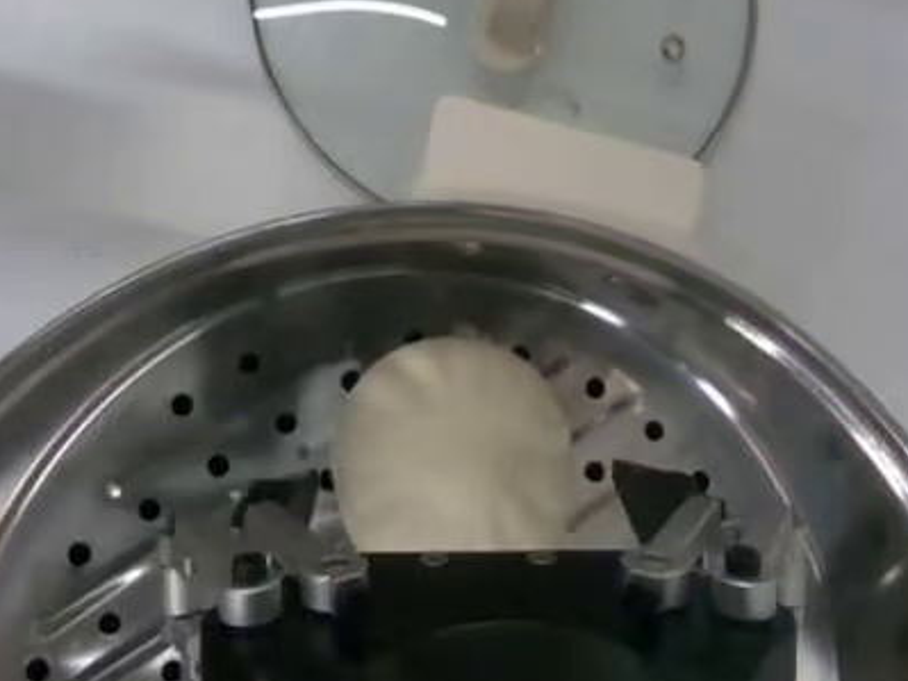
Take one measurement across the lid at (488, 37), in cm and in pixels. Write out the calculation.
Actual size ≈ 27.2 cm
Edge pixels: (258, 37), (752, 37)
Size in the image = 752 - 258 = 494 px
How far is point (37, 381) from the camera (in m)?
0.214
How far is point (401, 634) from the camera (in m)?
0.140
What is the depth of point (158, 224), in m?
0.386
